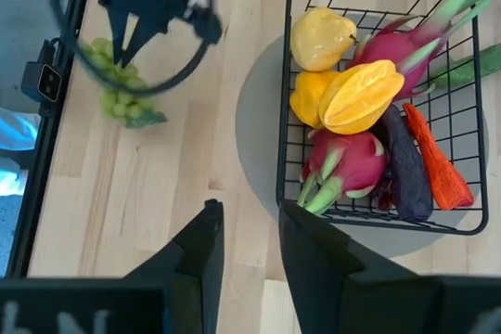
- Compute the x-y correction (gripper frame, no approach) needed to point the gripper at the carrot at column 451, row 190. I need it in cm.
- right by 25.6 cm and down by 8.6 cm
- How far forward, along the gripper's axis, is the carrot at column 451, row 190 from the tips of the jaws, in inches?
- 8.0 in
